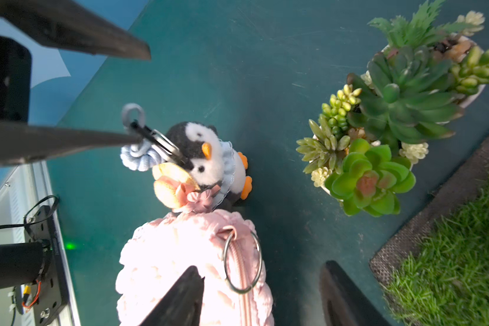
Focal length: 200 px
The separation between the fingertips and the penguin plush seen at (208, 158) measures 10.0 centimeters.
